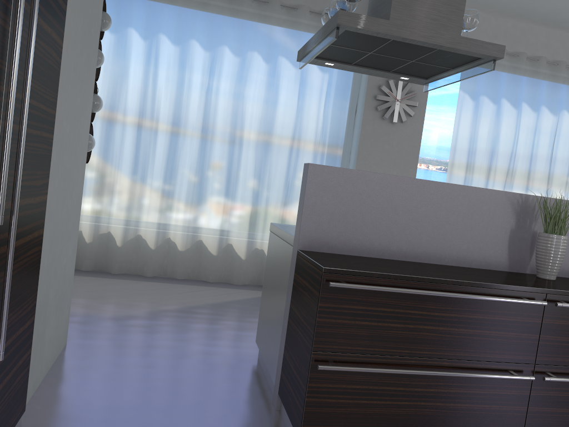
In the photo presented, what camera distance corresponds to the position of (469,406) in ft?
7.45

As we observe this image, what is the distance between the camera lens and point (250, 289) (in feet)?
17.4

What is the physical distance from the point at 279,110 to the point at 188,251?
72.0 inches

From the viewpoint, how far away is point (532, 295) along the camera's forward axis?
2287mm

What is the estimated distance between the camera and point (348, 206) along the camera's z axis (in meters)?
2.56

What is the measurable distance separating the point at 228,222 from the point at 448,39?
3.30 metres

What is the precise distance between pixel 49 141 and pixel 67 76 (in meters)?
0.56

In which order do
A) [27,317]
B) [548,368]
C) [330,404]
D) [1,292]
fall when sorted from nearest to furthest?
[1,292] < [27,317] < [330,404] < [548,368]

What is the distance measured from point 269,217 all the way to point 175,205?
3.40 feet

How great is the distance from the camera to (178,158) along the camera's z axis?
5.25m

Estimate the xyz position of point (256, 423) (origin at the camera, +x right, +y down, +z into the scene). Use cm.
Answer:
(-14, 103, 241)

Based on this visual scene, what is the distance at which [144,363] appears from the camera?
2.96m

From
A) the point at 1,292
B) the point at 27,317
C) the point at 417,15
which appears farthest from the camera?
the point at 417,15

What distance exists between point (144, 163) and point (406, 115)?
2958 mm

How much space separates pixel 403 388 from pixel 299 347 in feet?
1.63

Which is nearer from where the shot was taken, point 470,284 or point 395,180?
point 470,284

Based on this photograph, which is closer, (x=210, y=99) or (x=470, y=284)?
(x=470, y=284)

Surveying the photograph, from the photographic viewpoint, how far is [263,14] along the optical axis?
5.30 m

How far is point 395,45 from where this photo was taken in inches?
110

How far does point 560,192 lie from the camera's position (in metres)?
6.21

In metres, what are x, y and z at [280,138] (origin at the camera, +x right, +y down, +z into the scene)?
(-0.05, -0.83, 5.45)

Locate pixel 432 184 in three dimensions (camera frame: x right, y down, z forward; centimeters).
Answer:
(79, -16, 265)

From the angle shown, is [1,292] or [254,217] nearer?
[1,292]
